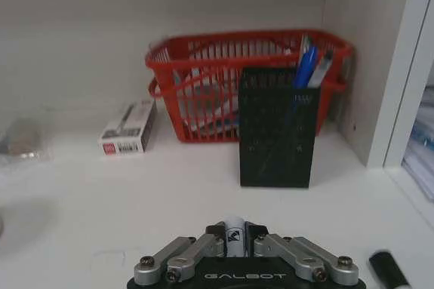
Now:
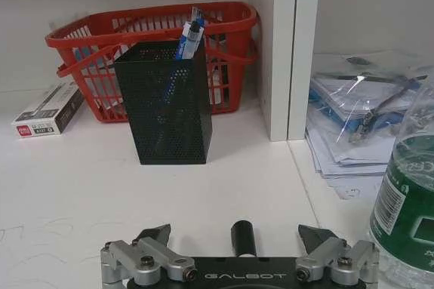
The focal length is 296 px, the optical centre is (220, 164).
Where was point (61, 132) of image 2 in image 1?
[144, 151]
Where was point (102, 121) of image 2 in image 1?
[183, 141]
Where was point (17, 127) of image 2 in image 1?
[103, 145]
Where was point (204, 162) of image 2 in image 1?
[306, 187]
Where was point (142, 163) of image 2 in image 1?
[242, 186]
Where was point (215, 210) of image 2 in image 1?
[337, 238]
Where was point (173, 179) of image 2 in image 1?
[280, 204]
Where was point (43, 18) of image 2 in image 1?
[120, 40]
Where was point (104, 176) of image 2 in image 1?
[206, 198]
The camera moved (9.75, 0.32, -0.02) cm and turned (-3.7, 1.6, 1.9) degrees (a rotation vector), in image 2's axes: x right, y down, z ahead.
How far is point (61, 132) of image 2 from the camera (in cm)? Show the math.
Same point in image 1: (144, 151)
Lens distortion: small
Corrected for the turn = (144, 151) rotated by (3.7, -1.6, -1.9) degrees = (134, 134)
Disparity in x = 134 - 61 = 73 px
Pixels from centre = 134 - 220 = -86 px
Depth = (focal length × move right - pixels from centre × move ahead) / disparity = (296 × 9.75 - (-86) × (-0.02)) / 73 = (2886 - 1.72) / 73 = 2884.28 / 73 = 39.5 cm
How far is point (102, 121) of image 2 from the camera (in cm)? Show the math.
Same point in image 1: (183, 141)
Lens distortion: small
Corrected for the turn = (183, 141) rotated by (3.7, -1.6, -1.9) degrees = (173, 123)
Disparity in x = 173 - 102 = 71 px
Pixels from centre = 173 - 220 = -47 px
Depth = (focal length × move right - pixels from centre × move ahead) / disparity = (296 × 9.75 - (-47) × (-0.02)) / 71 = (2886 - 0.94) / 71 = 2885.06 / 71 = 40.6 cm
